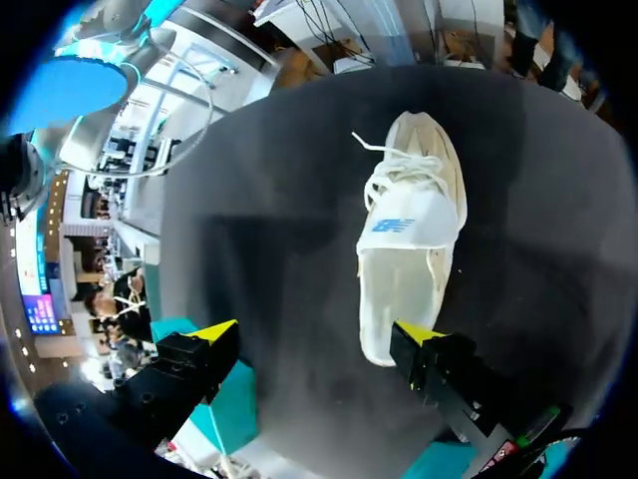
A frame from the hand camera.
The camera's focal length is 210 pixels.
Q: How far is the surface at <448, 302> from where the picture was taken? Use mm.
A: 227 mm
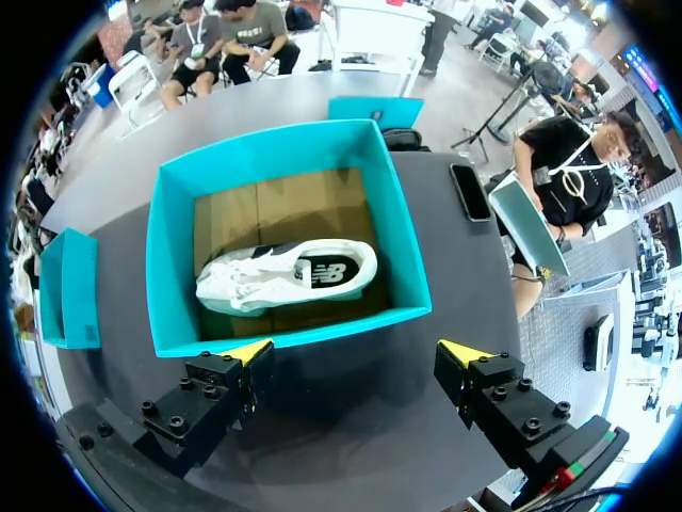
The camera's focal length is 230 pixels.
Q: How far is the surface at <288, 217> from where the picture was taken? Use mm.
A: 394 mm
